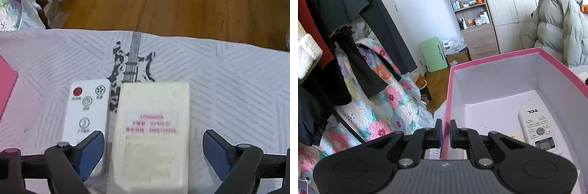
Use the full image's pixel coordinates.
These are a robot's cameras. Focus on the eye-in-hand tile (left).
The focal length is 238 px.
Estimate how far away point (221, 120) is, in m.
0.174
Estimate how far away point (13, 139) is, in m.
0.197
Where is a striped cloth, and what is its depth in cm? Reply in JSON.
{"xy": [267, 90], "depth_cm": 17.8}
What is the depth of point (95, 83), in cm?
20.7
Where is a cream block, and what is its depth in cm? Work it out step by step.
Location: (153, 135)
Opposite edges: (112, 140), (189, 142)
Size in pixels = sqrt((189 - 112)^2 + (142 - 140)^2) = 77 px
Physical size ≈ 5.3 cm
Distance from the camera = focal length * physical size / size in pixels = 238 * 5.3 / 77 = 16.4 cm
